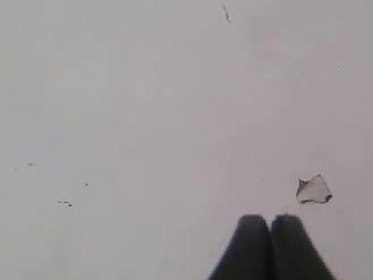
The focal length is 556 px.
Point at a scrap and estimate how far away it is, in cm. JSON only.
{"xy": [314, 189], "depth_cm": 32.0}
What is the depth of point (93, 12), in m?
0.483
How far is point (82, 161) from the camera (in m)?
0.339
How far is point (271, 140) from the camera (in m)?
0.354
